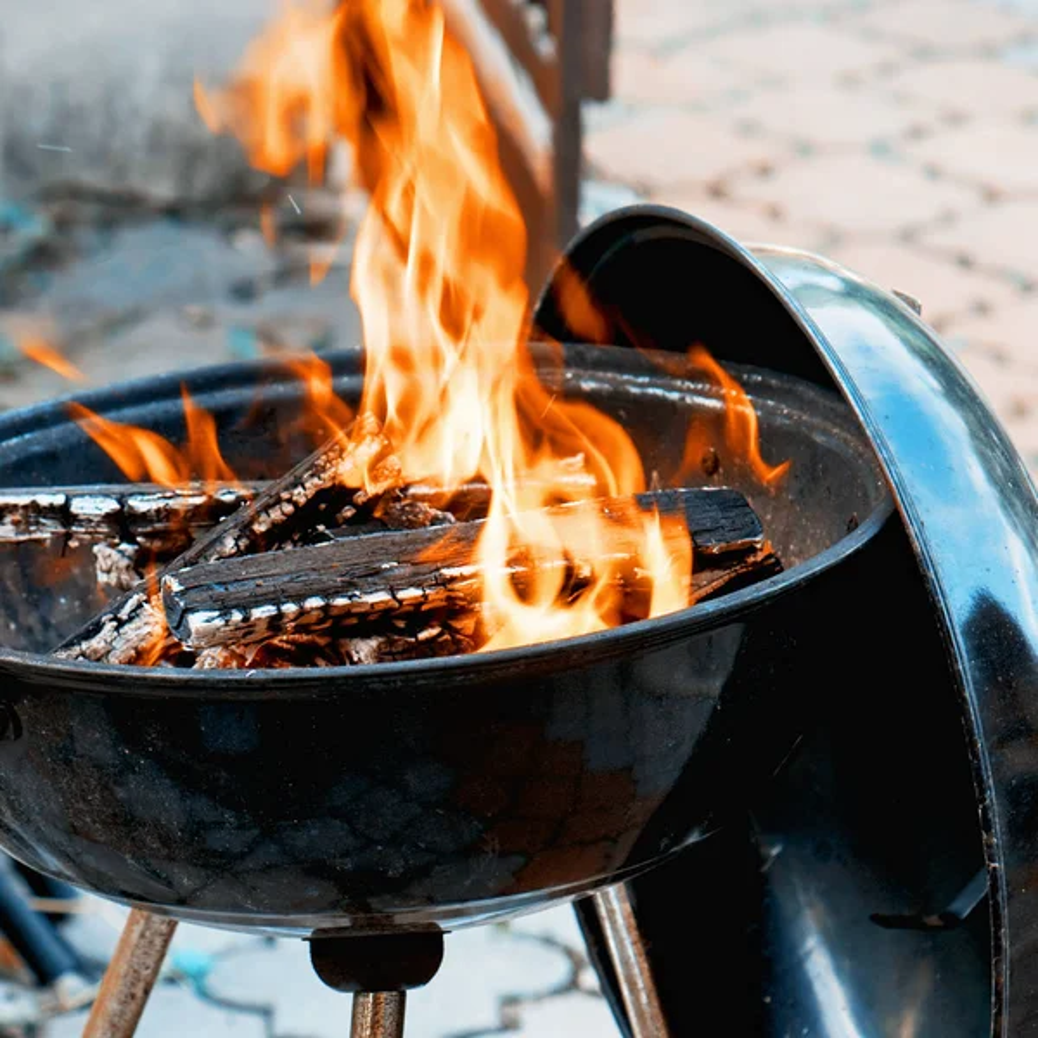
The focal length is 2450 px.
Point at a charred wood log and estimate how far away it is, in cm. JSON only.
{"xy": [447, 568], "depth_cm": 127.5}
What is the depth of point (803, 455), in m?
1.416
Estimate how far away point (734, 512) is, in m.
1.331
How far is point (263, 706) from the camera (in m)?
1.138
